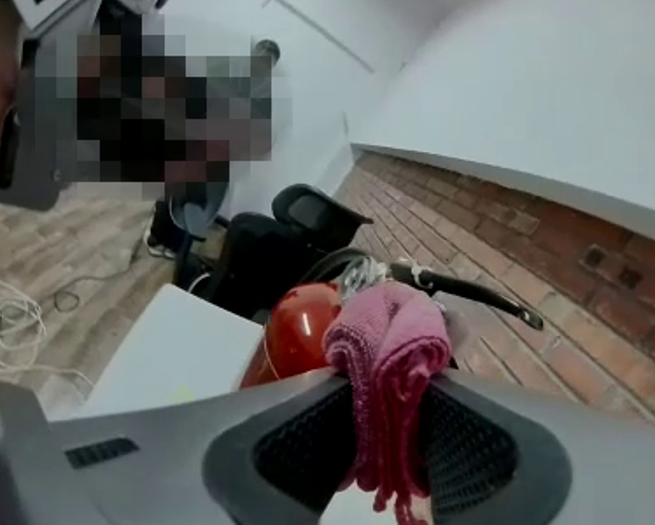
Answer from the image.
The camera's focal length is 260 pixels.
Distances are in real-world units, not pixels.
Distance, point (363, 417) to point (316, 139)? -> 2611 mm
is point (200, 301) nearer to camera compared to point (578, 149) -> no
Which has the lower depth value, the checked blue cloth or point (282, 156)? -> No checked blue cloth in view, so I can't say.
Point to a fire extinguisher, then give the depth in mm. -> This photo doesn't show any fire extinguisher.
Estimate the camera's range to the cloth. -> 90 mm
